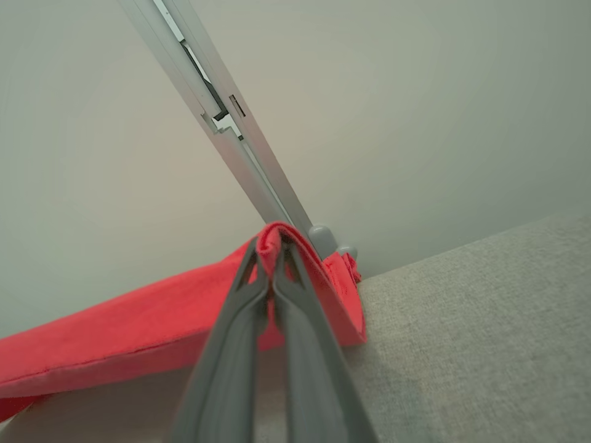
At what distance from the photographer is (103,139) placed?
1.494 feet

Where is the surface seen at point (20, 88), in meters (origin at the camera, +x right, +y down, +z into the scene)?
(-0.421, -0.206, 0.408)

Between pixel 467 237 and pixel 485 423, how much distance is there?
0.492 metres

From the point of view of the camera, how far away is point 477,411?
0.471 feet

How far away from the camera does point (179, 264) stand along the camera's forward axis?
1.933ft

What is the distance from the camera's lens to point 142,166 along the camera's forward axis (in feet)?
1.583

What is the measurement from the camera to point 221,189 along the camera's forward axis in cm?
51.0

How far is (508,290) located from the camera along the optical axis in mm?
190

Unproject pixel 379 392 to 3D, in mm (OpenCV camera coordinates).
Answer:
(45, 92, 169)

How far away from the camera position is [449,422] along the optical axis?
0.144 metres

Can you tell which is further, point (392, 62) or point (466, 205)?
point (466, 205)

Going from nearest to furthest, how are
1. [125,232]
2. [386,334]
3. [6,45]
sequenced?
[386,334], [6,45], [125,232]

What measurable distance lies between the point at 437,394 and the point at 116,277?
2.086 feet

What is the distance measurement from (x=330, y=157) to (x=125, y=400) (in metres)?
0.411

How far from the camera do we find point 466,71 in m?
0.429

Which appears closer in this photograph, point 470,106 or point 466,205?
point 470,106

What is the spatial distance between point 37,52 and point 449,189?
664mm

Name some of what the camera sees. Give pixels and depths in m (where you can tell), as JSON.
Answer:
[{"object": "slanting metal rail", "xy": [223, 123], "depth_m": 0.457}, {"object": "grey table cloth", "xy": [512, 319], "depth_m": 0.173}, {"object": "garment", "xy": [112, 335]}]
